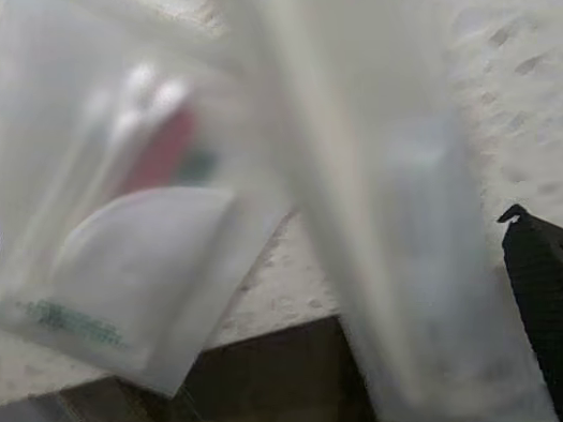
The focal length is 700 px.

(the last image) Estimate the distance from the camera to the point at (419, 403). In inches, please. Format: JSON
{"estimate_in": 6.6}

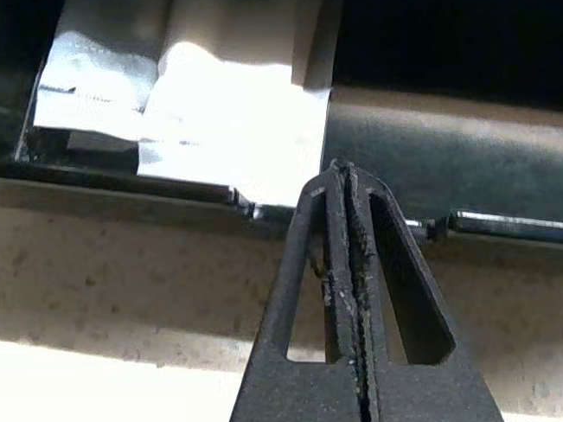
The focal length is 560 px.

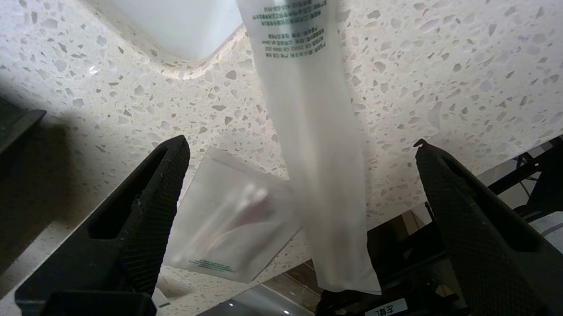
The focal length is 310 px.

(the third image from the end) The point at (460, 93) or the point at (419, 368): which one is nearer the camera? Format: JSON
{"estimate": "point at (460, 93)"}

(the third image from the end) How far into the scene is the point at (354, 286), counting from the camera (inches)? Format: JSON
{"estimate_in": 6.0}

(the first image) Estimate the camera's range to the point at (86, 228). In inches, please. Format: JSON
{"estimate_in": 6.2}

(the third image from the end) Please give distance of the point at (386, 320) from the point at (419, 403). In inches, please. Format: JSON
{"estimate_in": 1.0}

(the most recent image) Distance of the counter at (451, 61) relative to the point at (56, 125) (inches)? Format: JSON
{"estimate_in": 7.0}

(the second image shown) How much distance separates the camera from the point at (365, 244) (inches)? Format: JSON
{"estimate_in": 4.1}

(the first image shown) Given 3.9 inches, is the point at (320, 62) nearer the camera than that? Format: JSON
{"estimate": false}

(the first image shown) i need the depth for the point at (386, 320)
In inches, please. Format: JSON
{"estimate_in": 6.1}

